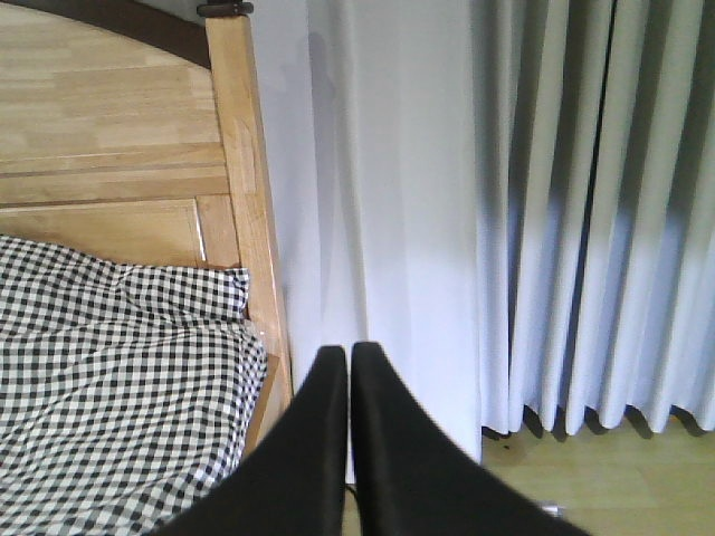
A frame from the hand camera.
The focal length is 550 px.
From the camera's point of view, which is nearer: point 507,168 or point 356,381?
point 356,381

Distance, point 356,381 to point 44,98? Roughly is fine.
about 1.01m

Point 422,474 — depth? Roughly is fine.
about 0.07m

